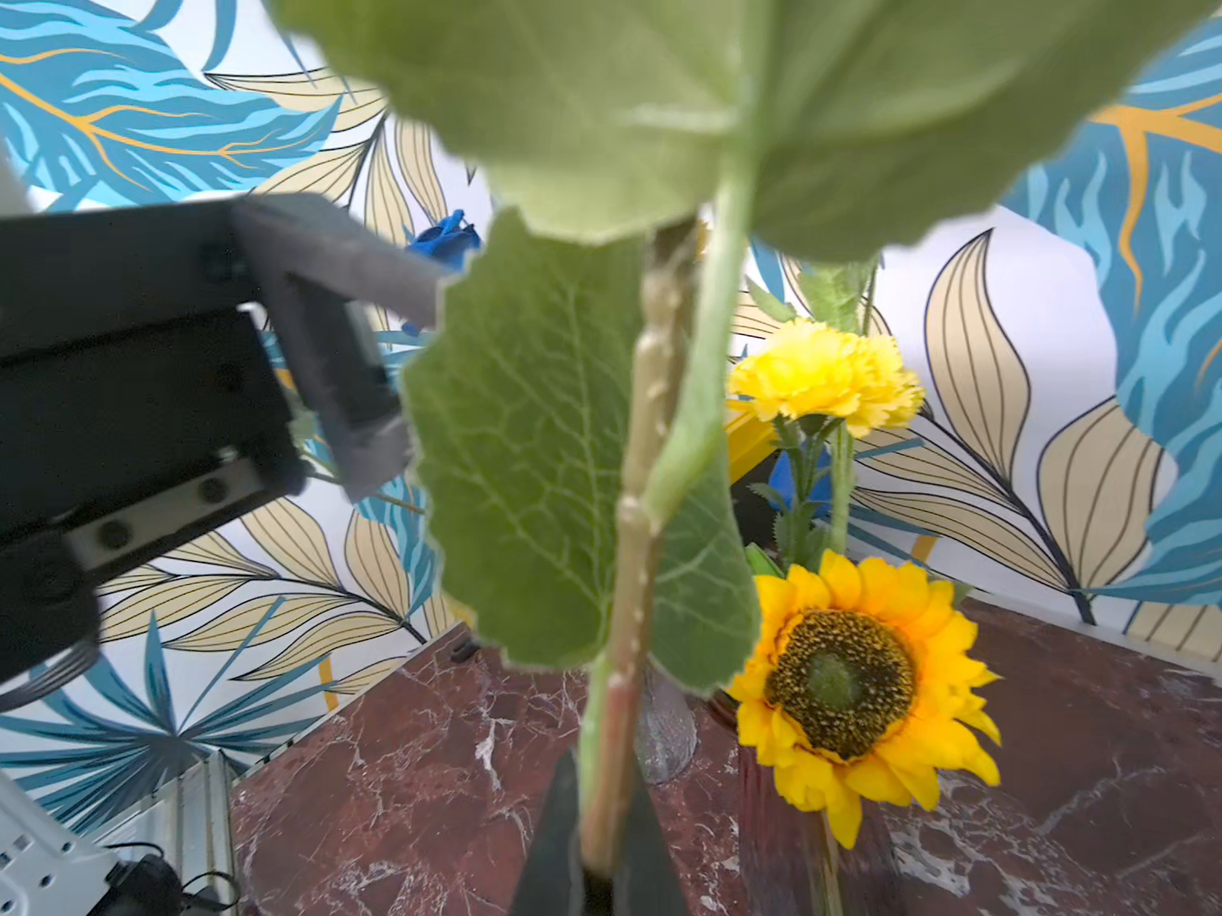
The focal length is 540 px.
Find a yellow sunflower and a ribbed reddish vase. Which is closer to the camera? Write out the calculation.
Yellow sunflower: at (857, 681), depth: about 20.9 cm
Ribbed reddish vase: at (783, 886), depth: about 32.5 cm
Depths: 20.9 < 32.5
Answer: yellow sunflower
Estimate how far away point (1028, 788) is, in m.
0.404
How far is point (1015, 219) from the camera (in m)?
0.445
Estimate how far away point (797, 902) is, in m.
0.325
